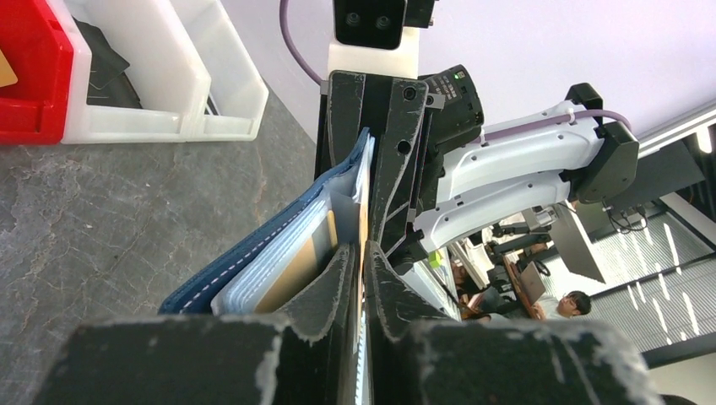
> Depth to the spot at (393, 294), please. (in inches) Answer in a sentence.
The camera sees the spot at (393, 294) at a depth of 3.6 inches.
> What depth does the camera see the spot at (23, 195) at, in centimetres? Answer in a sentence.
The distance between the lens and the spot at (23, 195) is 24.5 centimetres.
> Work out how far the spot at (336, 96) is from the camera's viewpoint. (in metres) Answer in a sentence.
The camera is separated from the spot at (336, 96) by 0.215 metres.
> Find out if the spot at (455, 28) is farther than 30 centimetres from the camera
yes
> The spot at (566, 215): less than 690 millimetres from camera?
no
